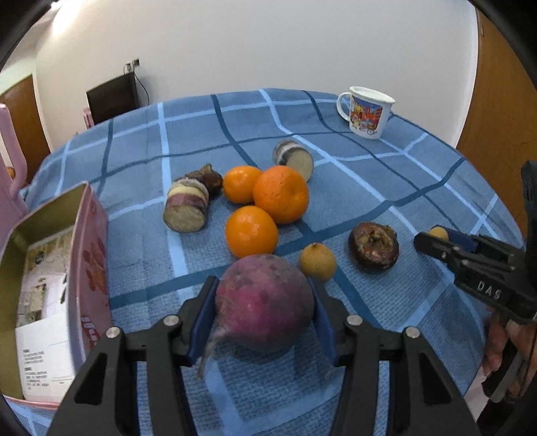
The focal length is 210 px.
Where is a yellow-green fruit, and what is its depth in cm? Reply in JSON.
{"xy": [318, 259], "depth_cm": 12.9}
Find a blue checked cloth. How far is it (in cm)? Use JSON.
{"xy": [407, 180], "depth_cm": 25.3}
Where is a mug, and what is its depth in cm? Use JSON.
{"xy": [368, 115], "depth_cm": 32.0}
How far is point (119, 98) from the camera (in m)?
1.160
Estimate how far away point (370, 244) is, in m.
0.138
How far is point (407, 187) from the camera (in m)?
0.236
